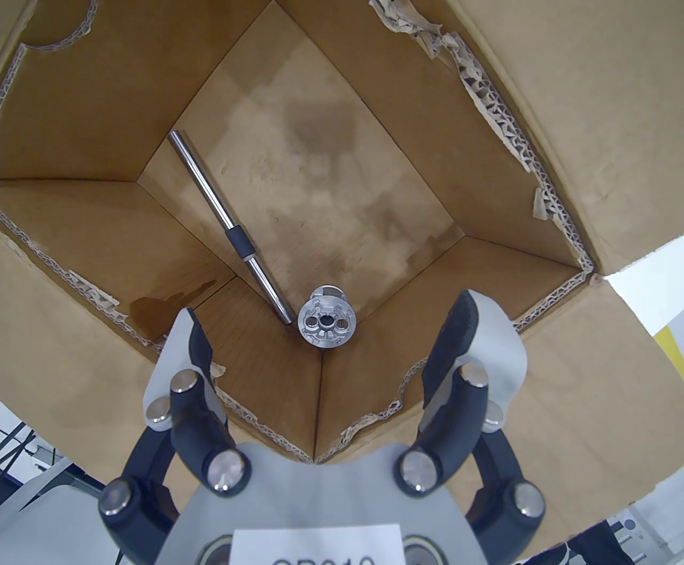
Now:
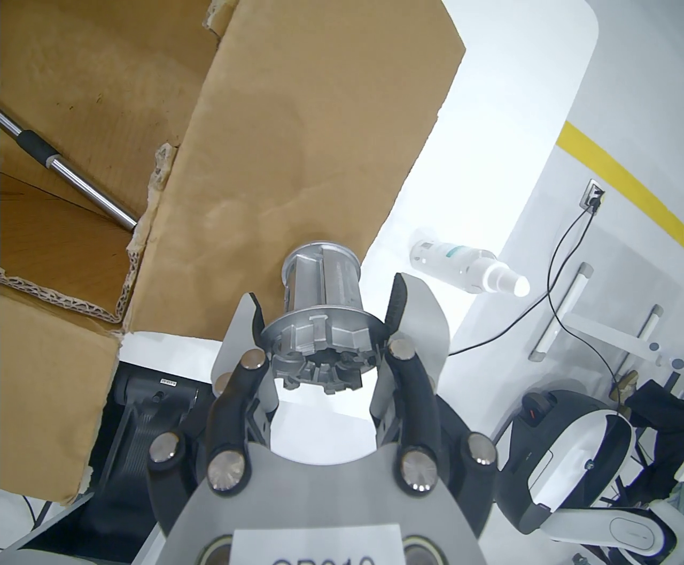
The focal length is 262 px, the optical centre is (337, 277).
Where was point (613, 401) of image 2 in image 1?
hidden
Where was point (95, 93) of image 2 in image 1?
[301, 217]
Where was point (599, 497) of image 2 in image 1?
out of view
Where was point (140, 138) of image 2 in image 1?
[319, 262]
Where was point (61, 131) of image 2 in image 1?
[261, 232]
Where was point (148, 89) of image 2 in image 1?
[342, 230]
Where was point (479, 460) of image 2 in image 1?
on the gripper
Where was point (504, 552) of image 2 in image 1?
out of view
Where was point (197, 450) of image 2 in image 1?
on the gripper
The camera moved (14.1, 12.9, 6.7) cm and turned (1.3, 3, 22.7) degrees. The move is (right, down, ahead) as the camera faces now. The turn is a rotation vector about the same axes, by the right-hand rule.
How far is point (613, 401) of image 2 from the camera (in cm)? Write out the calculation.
In image 1: hidden, so can't triangulate
Depth ≈ 136.6 cm
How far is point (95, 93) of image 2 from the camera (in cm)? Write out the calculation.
In image 1: (301, 217)
Lens distortion: too large to triangulate
Depth ≈ 21.2 cm
